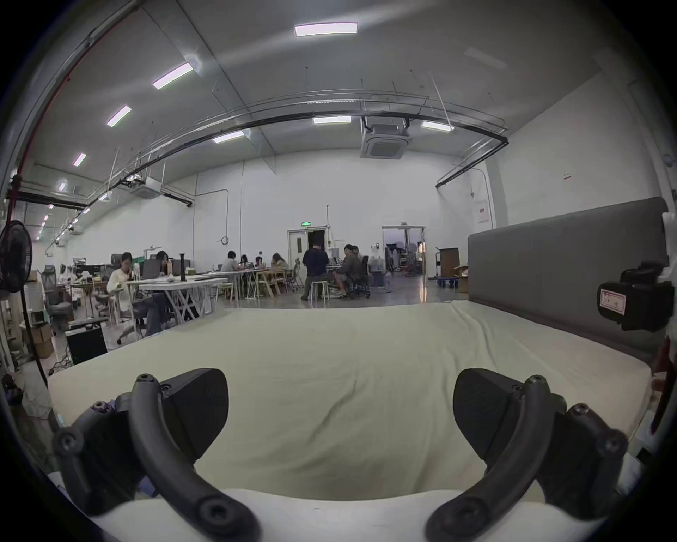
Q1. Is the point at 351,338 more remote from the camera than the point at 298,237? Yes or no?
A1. No

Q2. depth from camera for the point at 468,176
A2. 698 cm

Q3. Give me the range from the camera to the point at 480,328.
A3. 77 cm

